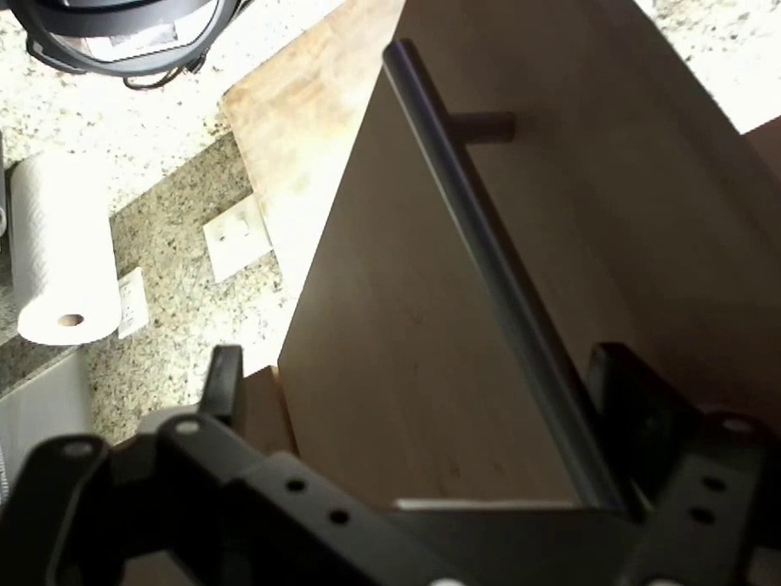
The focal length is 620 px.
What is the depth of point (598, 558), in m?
0.09
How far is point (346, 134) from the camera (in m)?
0.90
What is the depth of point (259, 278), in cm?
97.7
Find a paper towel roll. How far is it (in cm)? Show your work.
Pixel: (60, 230)
Edges: (51, 153), (72, 344)
Apparent span = √((72 − 51)² + (344 − 153)²) = 192 px
Actual span ≈ 32.4 cm
Distance = focal length × actual span / apparent span = 620 × 32.4 / 192 = 104.6 cm
